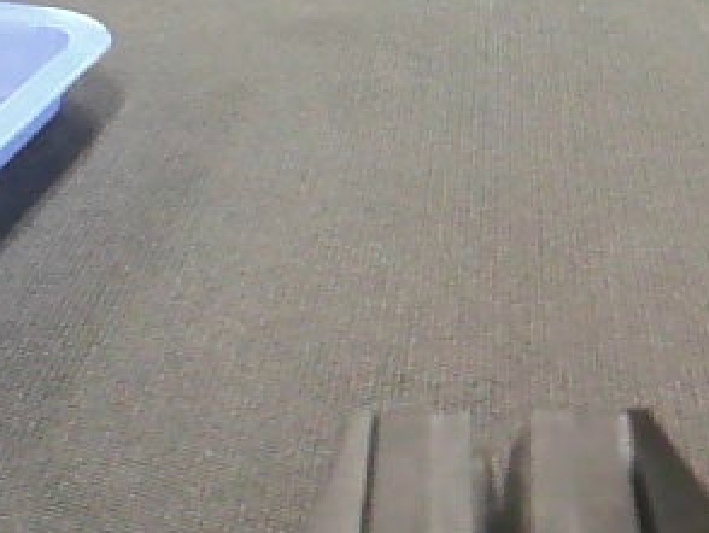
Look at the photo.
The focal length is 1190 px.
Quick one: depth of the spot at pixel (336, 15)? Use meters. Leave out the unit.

0.561

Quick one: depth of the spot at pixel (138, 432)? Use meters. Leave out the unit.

0.318

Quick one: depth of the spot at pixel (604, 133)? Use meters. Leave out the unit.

0.448

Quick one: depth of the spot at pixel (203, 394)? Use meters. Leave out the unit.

0.329

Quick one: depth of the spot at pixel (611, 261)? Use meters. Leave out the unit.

0.372

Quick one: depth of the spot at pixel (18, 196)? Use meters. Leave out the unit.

0.417

